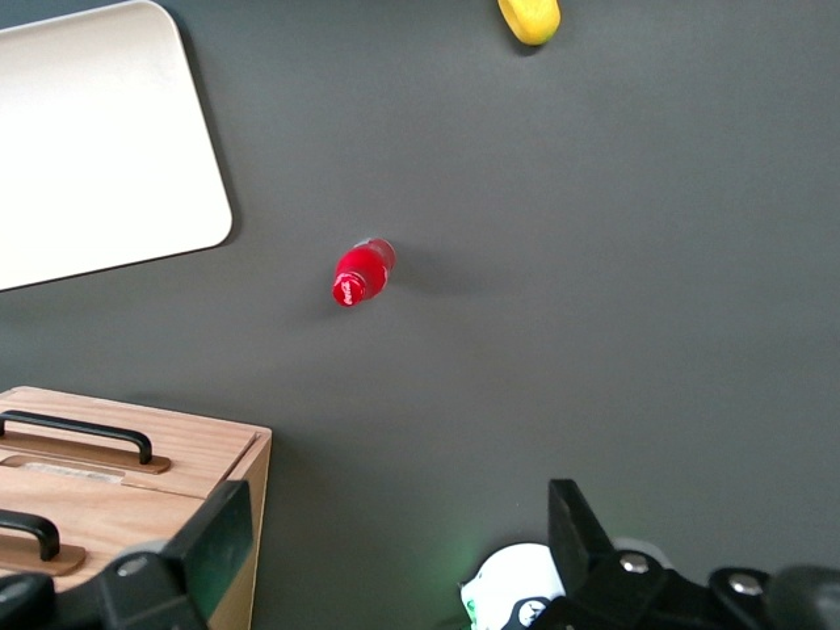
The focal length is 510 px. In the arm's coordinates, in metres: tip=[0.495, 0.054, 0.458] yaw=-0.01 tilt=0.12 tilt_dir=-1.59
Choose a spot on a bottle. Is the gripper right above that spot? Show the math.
Bottle: at (362, 269)
Spot straight below the gripper: (419, 262)
Offset right in the image ≈ -0.051 m
Offset up in the image ≈ 0.013 m
Image right, in the arm's axes = (cos(yaw), sin(yaw)) = (cos(-0.01), sin(-0.01)) = (1.000, -0.010)
Image up, in the arm's axes = (-sin(yaw), cos(yaw)) = (0.010, 1.000)
Move = offset right · image right + offset up · image up = -0.051 · (1.000, -0.010) + 0.013 · (0.010, 1.000) = (-0.051, 0.014) m
New position = tip + move = (0.495, 0.054) + (-0.051, 0.014) = (0.444, 0.068) m
Length of the move = √((-0.051)² + 0.014²) = 0.053 m
Lined up (within 0.02 m)? 0.053 ≥ 0.02, so no
